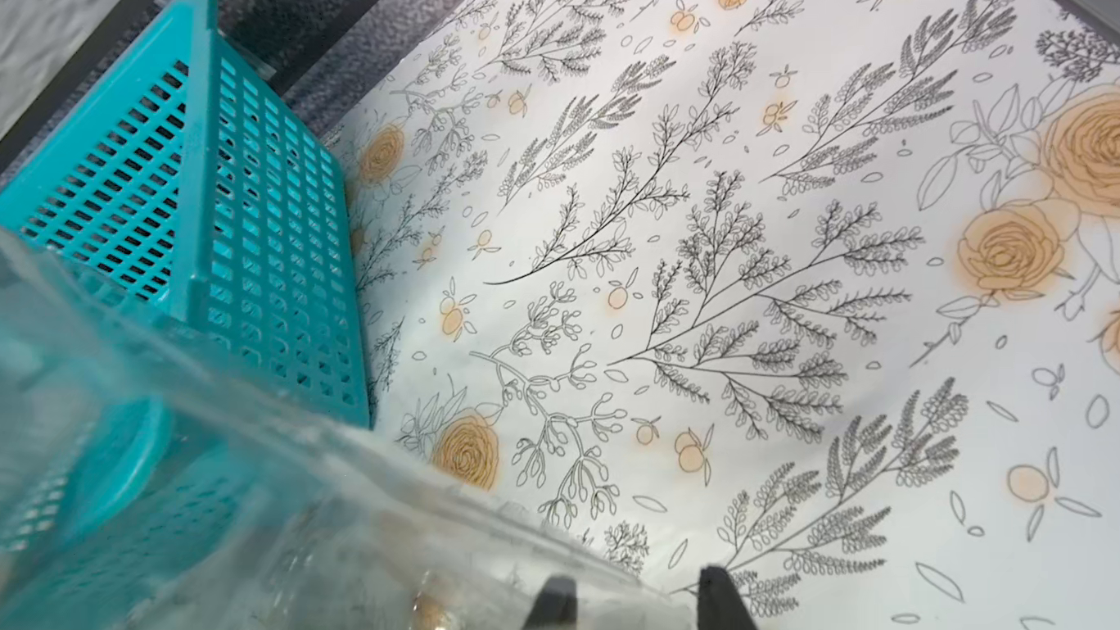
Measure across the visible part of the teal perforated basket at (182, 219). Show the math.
Physical size ≈ 20.8 cm
Edges: (87, 92), (359, 329)
Apparent size = √((359 − 87)² + (329 − 92)²) = 361 px
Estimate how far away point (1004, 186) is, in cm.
17.8
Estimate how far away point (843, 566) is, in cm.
16.6
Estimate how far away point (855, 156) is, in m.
0.20
